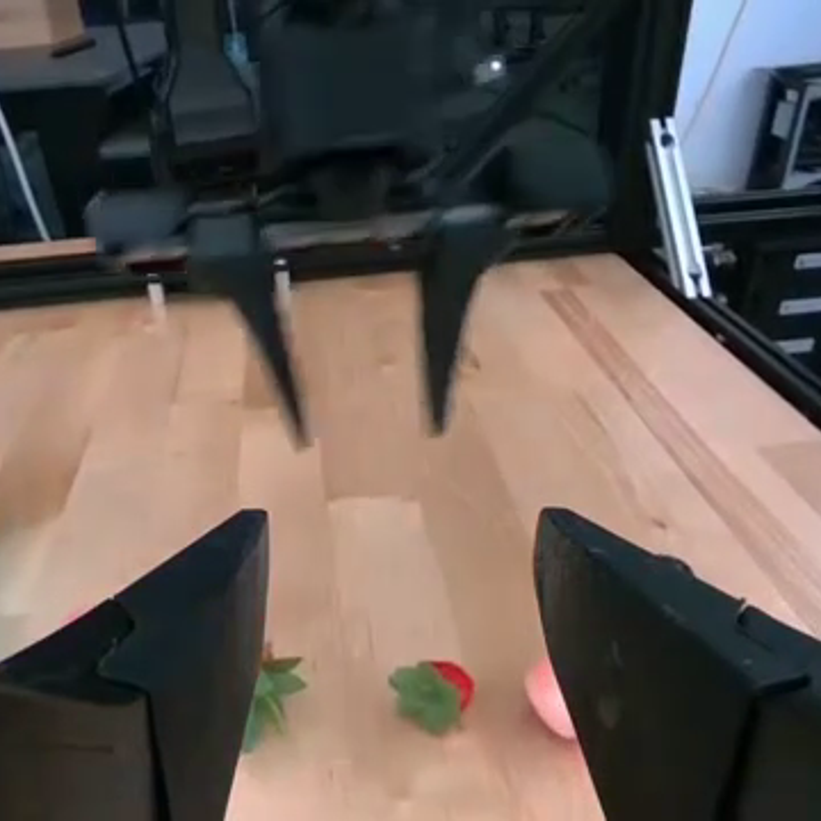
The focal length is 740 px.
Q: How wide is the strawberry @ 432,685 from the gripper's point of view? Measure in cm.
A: 2.6
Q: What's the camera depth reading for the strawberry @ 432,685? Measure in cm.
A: 26.3
